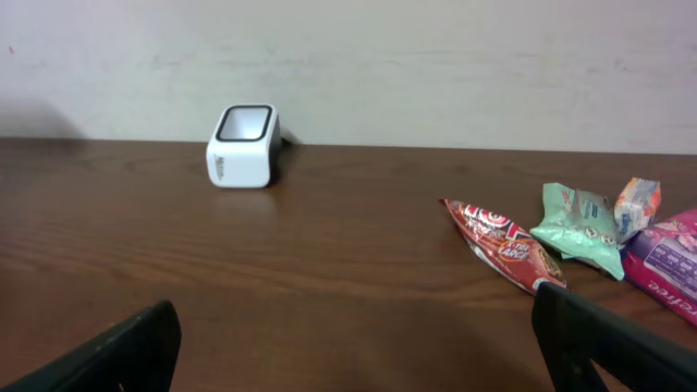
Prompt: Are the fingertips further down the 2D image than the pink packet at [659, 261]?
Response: yes

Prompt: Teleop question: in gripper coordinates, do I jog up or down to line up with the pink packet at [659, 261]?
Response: down

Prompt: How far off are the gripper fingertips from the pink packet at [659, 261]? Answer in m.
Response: 0.335 metres

